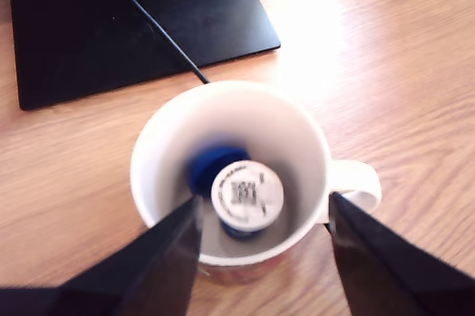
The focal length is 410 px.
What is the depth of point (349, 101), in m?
0.290
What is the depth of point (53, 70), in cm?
29.1
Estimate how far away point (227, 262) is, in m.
0.151
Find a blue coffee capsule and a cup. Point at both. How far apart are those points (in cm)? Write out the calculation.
Blue coffee capsule: pixel (207, 164), depth ≈ 21.4 cm
Cup: pixel (249, 116), depth ≈ 20.2 cm
Offset across the image ≈ 3.4 cm
Depth offset = 21.4 - 20.2 = 1.2 cm
Straight-line distance = √(offset across the image² + depth offset²) = √(3.4² + 1.2²) = 3.6 cm
